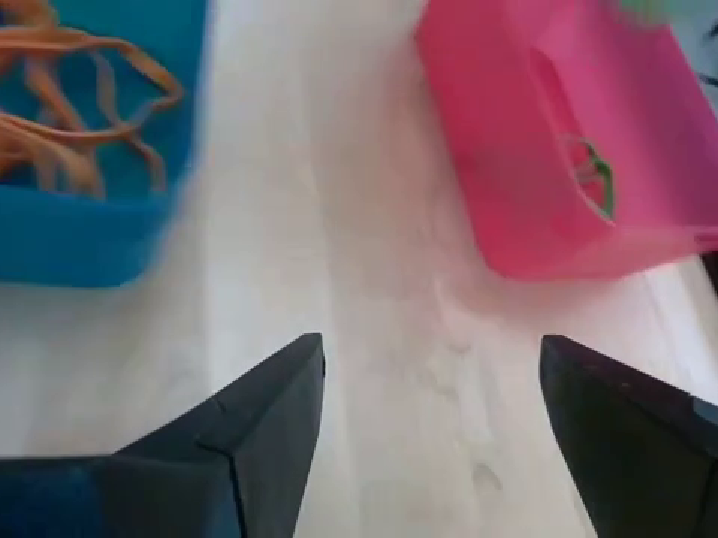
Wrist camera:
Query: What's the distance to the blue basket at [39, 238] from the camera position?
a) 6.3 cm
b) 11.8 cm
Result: b
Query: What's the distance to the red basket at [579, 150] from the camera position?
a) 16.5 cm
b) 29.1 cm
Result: b
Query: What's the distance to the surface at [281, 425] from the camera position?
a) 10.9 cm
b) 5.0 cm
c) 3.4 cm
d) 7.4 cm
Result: d
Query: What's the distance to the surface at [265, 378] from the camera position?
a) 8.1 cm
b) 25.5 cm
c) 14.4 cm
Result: a
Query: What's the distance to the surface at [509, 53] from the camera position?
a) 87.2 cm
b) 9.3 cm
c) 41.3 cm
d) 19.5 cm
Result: d
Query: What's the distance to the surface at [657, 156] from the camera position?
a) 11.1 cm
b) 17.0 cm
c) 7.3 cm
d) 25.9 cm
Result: d
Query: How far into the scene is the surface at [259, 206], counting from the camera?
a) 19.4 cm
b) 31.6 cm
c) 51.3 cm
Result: a
